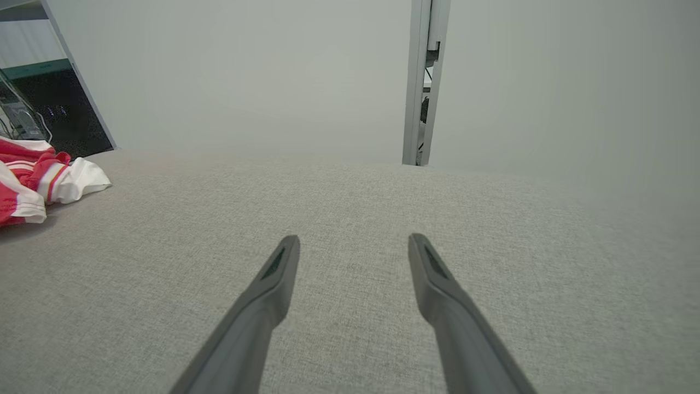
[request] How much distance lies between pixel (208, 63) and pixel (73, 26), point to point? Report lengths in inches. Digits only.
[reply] 15.4
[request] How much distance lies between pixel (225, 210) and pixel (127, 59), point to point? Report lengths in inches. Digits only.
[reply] 24.8
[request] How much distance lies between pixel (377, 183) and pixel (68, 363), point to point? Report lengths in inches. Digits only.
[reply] 10.9
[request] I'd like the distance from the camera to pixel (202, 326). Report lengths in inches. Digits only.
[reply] 6.6
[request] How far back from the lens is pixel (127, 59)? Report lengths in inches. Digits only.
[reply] 24.3
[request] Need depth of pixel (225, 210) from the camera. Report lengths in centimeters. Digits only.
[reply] 26.8
